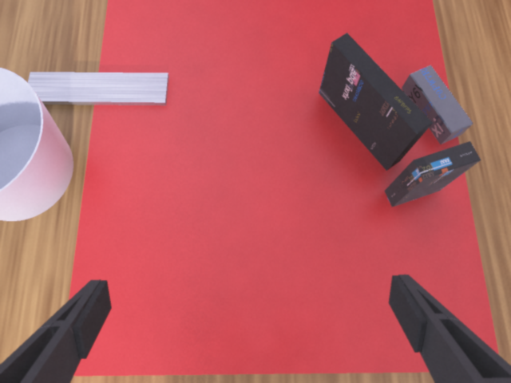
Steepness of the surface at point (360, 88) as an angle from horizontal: 90°
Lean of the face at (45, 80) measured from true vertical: 90°
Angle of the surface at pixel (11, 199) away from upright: 8°
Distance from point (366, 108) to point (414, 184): 6.4 cm
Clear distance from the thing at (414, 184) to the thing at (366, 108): 1.4 cm
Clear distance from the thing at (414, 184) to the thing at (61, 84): 18.5 cm
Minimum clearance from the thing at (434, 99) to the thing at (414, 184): 2.7 cm
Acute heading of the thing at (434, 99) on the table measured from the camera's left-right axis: 64°
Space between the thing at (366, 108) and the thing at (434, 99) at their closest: 3.6 cm
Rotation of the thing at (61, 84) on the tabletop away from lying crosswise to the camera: 1°
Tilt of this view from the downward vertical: 18°
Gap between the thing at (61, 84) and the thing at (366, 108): 12.4 cm
